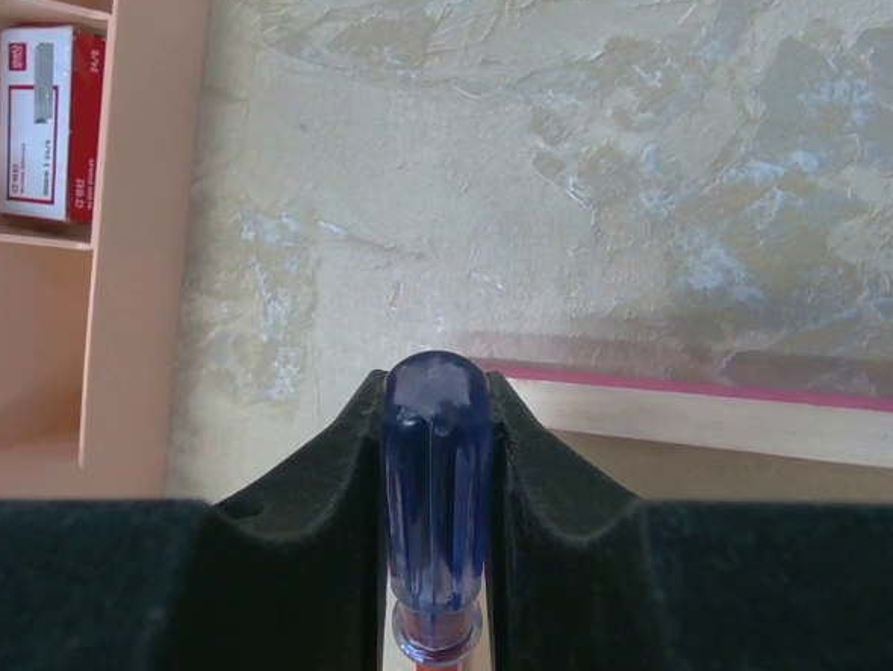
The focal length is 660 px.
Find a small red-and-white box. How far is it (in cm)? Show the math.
Position in the image: (52, 56)
Opposite edges: (50, 218), (54, 26)
Apparent size = sqrt((54 - 50)^2 + (218 - 26)^2) = 192 px
Real size: about 6.8 cm
Distance = focal length * real size / apparent size = 660 * 6.8 / 192 = 23.4 cm
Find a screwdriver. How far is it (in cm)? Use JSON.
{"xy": [435, 421], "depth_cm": 10.8}
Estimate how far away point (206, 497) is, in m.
0.274
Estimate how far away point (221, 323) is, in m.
0.264
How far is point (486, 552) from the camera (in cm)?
12.1
